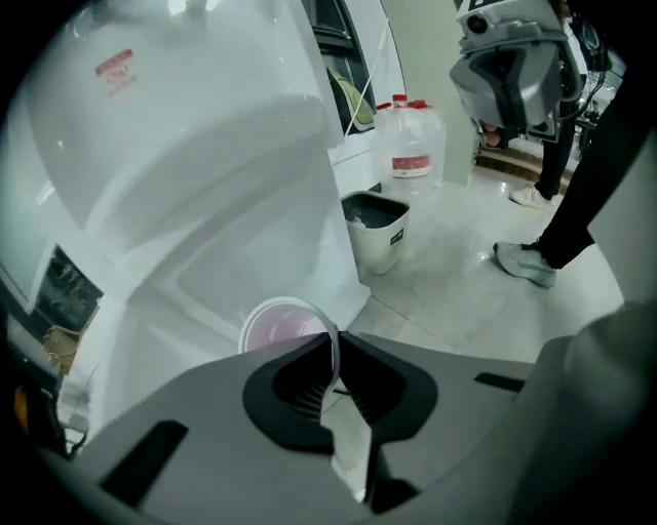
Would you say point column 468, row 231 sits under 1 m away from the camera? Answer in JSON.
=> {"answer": true}
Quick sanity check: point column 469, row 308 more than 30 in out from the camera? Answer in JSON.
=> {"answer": false}
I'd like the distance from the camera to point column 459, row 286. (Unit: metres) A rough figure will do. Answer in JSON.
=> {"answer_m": 0.40}
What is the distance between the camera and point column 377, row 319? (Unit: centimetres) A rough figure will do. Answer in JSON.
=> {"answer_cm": 39}
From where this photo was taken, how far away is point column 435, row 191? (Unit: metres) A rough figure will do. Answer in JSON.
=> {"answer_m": 0.75}
